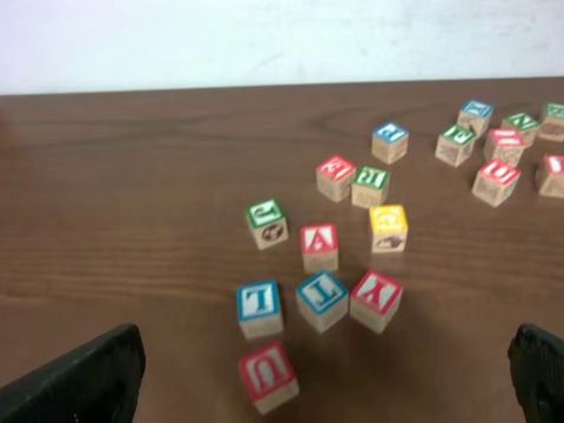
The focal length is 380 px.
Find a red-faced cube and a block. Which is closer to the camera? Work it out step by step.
Red-faced cube: at (559, 170), depth ≈ 36.9 cm
Block: at (376, 293), depth ≈ 28.8 cm
Comparison: 28.8 < 36.9
Closer to the camera: block
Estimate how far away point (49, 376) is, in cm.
6.6
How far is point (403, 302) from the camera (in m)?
0.315
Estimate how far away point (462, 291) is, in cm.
31.9
